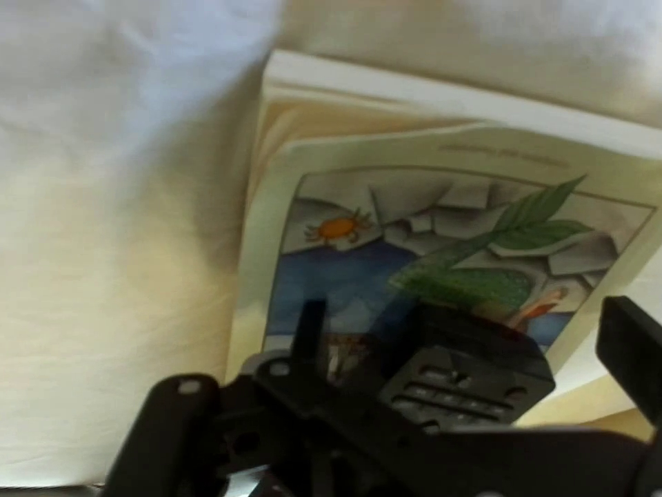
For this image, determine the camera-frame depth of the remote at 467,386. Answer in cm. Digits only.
15.8

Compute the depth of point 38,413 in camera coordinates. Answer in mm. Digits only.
169

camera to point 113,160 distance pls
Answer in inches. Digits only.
4.4

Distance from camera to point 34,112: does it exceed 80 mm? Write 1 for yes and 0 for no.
1

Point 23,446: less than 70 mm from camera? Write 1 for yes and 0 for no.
0

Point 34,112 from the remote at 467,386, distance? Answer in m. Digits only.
0.135

